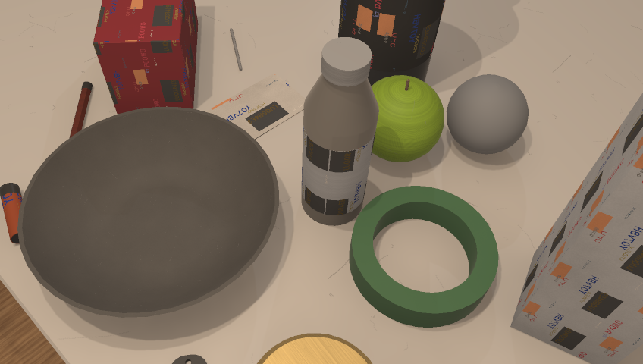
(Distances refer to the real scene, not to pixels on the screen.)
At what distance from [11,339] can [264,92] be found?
106.0 centimetres

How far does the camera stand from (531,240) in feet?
1.499

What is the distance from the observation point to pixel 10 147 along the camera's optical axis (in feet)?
1.605

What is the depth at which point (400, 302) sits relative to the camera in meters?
0.394

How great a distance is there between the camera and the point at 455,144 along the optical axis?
51.3cm

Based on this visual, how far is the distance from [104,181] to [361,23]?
0.243 metres

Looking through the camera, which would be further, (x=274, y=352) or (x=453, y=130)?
(x=453, y=130)

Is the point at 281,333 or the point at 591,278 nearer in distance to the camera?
the point at 591,278

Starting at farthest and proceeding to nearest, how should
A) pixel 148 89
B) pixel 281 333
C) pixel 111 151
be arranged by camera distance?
1. pixel 148 89
2. pixel 111 151
3. pixel 281 333

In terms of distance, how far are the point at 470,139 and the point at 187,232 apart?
237 mm

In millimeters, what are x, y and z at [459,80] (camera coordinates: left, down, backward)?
(-133, -99, -563)

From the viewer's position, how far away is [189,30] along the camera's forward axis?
52.5cm

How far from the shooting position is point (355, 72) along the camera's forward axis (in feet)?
1.122

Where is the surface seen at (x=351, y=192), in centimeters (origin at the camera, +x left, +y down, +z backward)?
(-2.2, 0.7, -42.5)

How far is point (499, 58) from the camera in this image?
1.918ft

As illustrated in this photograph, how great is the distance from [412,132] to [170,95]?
8.37 inches

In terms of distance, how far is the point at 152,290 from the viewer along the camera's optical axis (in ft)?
1.341
